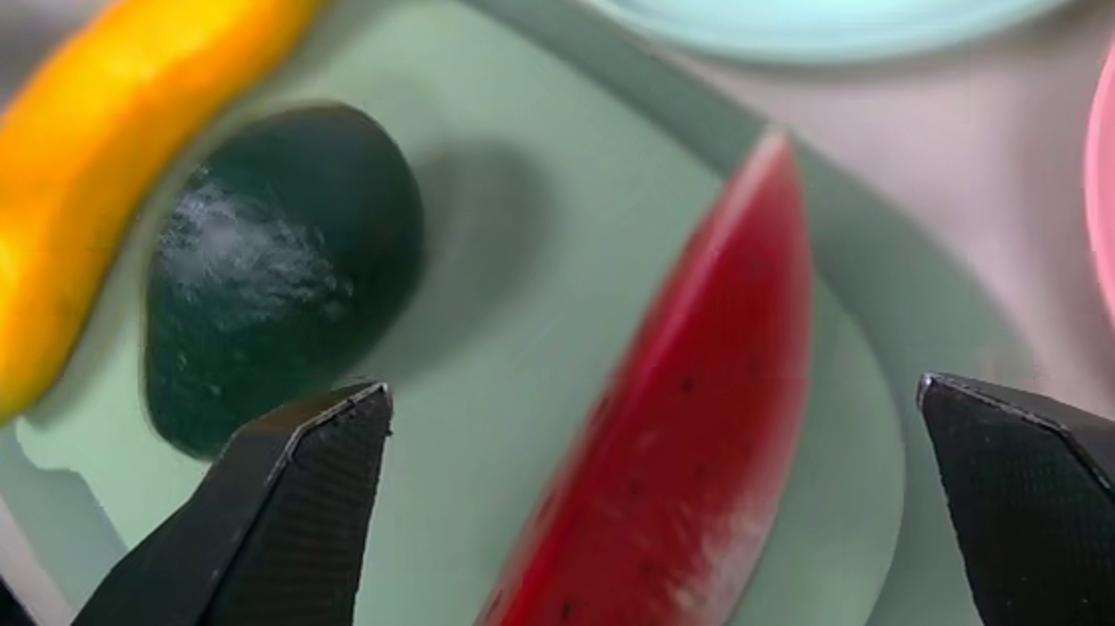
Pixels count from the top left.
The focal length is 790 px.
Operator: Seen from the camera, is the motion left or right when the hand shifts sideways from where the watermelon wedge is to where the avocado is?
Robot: left
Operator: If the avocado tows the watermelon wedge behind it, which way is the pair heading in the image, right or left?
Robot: left
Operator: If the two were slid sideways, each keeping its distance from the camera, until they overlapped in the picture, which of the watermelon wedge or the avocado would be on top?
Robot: the watermelon wedge
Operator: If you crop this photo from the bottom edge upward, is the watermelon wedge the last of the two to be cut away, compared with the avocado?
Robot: no
